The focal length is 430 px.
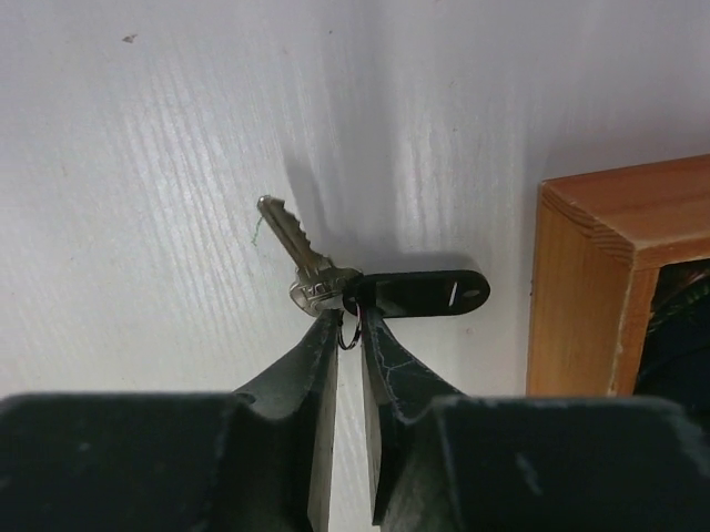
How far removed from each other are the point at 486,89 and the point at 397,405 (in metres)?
0.091

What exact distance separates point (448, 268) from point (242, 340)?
0.076 metres

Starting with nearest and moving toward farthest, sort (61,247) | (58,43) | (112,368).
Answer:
1. (58,43)
2. (61,247)
3. (112,368)

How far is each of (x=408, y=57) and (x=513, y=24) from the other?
2.8cm

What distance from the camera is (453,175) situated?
12.9cm

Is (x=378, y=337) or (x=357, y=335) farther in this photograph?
(x=357, y=335)

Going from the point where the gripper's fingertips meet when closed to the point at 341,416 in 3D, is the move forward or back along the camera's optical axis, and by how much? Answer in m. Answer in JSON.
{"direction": "forward", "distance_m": 0.024}

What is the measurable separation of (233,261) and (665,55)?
13.6 centimetres

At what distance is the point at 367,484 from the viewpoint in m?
0.194

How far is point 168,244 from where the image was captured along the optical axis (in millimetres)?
135

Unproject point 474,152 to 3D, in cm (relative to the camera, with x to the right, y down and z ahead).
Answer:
(3.5, -3.4, 12.6)

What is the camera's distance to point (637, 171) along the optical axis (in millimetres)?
125

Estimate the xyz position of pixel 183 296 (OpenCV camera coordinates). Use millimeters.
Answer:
(-57, 10, 145)

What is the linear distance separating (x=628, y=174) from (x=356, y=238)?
0.267ft

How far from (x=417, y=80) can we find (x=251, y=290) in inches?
3.26

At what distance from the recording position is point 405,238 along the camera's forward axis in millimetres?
138

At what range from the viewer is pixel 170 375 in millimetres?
160

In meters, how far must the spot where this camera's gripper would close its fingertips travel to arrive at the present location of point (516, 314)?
0.059

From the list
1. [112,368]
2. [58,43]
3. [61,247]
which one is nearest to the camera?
[58,43]

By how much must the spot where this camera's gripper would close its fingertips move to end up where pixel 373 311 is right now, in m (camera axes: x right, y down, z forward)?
(0.008, -0.003, -0.012)

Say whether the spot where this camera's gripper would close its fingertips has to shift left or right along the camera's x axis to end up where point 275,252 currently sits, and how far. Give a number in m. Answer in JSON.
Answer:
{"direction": "left", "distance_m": 0.023}

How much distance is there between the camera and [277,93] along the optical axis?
0.382ft

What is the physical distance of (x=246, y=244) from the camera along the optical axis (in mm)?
137

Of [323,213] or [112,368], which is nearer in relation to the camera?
[323,213]

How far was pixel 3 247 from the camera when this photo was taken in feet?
0.440

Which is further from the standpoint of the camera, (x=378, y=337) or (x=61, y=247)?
(x=61, y=247)

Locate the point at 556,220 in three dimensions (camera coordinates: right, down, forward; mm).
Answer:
(57, -13, 121)
